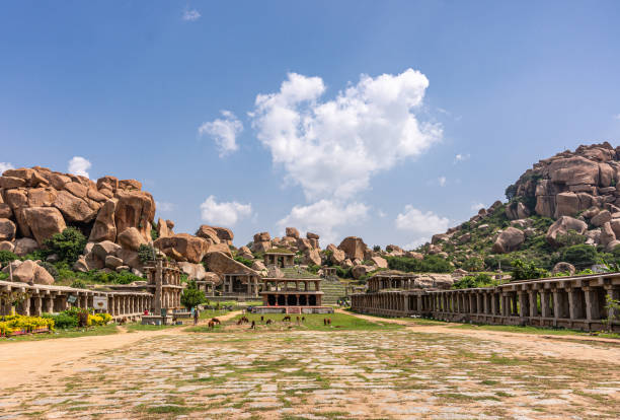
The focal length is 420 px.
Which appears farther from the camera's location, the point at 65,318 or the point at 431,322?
the point at 431,322

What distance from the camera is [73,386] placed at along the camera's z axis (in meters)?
8.88

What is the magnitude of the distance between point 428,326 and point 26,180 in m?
80.4

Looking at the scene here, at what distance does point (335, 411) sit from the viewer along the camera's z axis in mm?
6230

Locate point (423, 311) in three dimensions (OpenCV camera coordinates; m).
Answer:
(12.28, 10.97, 45.50)

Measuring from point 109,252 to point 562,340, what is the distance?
75.7 meters

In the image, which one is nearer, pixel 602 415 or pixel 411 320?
pixel 602 415

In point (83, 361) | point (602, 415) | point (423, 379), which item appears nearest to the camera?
point (602, 415)

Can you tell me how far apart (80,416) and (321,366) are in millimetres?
5934

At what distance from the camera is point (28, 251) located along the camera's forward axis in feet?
253

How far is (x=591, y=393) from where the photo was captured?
715 centimetres

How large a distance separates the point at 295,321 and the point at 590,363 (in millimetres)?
27598

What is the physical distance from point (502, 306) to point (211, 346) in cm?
2328

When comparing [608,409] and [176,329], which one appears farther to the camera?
[176,329]

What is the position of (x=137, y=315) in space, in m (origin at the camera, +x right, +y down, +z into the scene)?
(-18.99, 11.53, 46.44)

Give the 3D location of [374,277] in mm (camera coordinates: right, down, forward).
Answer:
(9270, 9708, 60875)

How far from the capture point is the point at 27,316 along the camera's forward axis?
26438 millimetres

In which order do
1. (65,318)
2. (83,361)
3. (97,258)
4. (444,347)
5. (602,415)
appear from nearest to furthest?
(602,415), (83,361), (444,347), (65,318), (97,258)

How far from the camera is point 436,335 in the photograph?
2138 centimetres

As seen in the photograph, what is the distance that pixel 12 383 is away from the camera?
9328mm

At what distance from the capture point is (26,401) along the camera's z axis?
7445 mm

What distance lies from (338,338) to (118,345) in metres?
9.79

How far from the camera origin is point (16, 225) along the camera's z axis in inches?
3118
